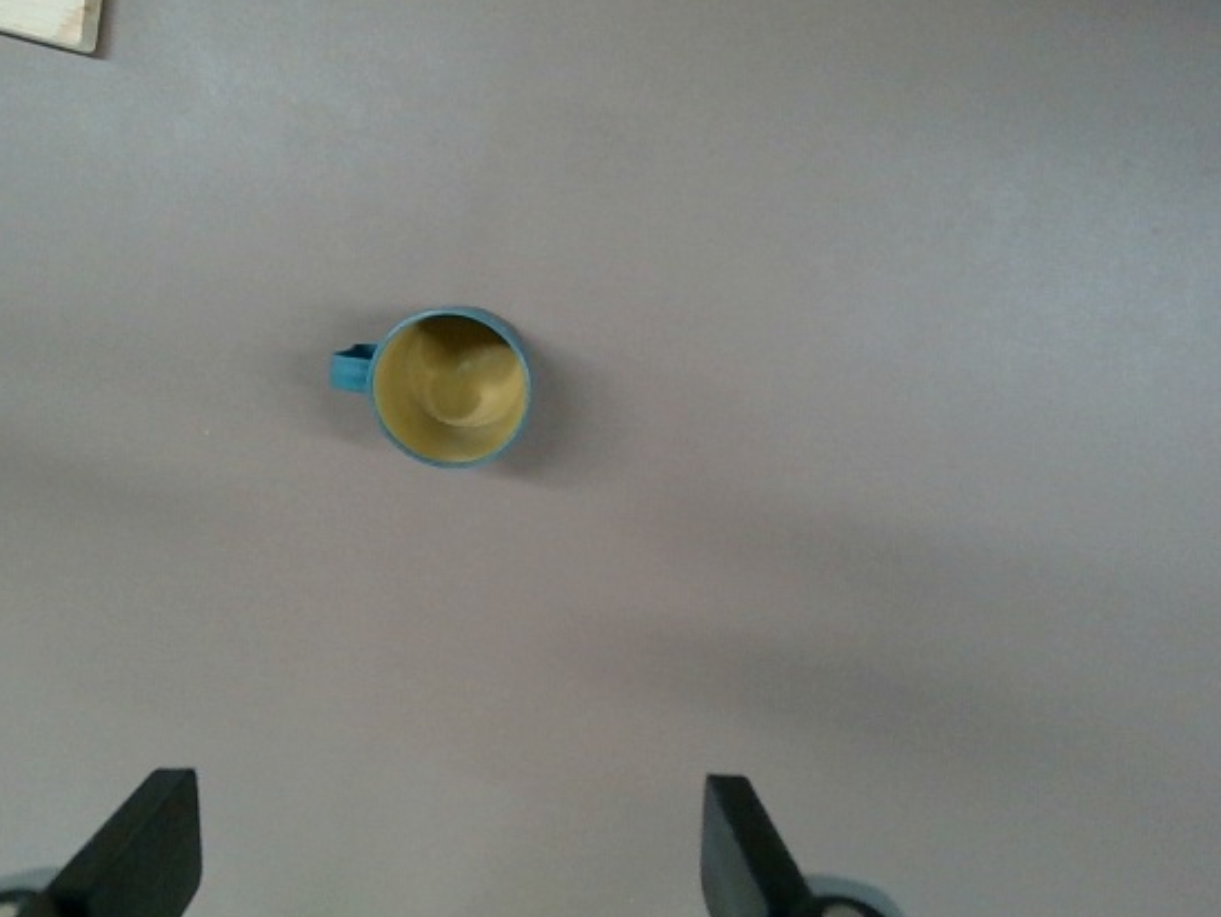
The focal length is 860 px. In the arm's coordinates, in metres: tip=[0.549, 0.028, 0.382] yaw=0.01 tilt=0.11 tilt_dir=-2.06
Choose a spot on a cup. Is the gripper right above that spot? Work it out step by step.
Cup: pixel (445, 378)
Where the gripper would land: (525, 445)
Gap right in the picture ≈ -0.049 m
Gap up in the picture ≈ 0.041 m
Picture right, in the arm's axes = (cos(yaw), sin(yaw)) = (cos(0.01), sin(0.01)) = (1.000, 0.010)
Picture up, in the arm's axes = (-sin(yaw), cos(yaw)) = (-0.010, 1.000)
Move = gap right · picture right + gap up · picture up = -0.049 · (1.000, 0.010) + 0.041 · (-0.010, 1.000) = (-0.049, 0.041) m
New position = tip + move = (0.549, 0.028) + (-0.049, 0.041) = (0.500, 0.069) m
Length of the move = √((-0.049)² + 0.041²) = 0.064 m
Lined up (within 0.02 m)? 0.064 ≥ 0.02, so no
